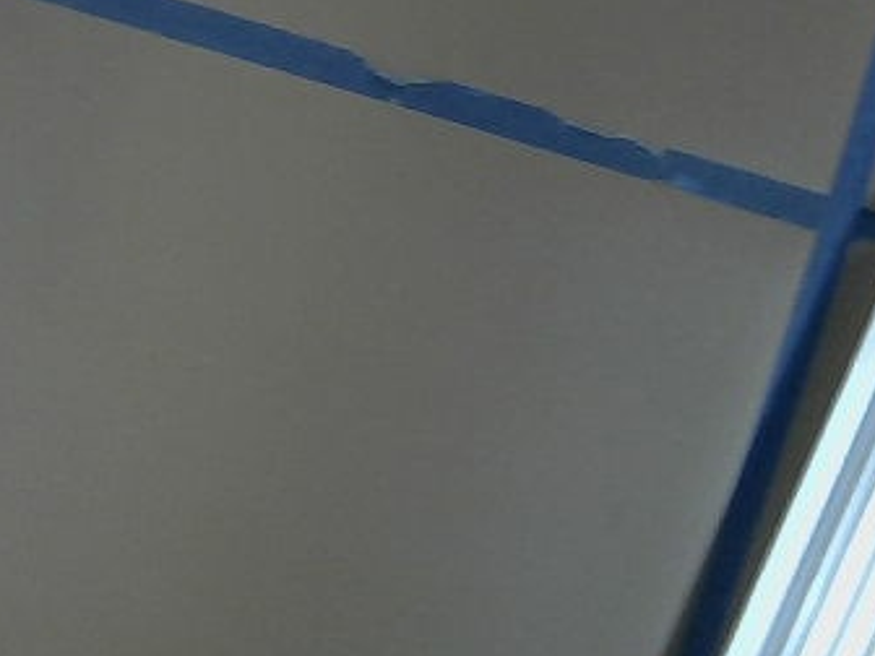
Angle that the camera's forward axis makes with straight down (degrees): 9 degrees
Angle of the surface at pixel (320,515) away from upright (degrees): 90 degrees
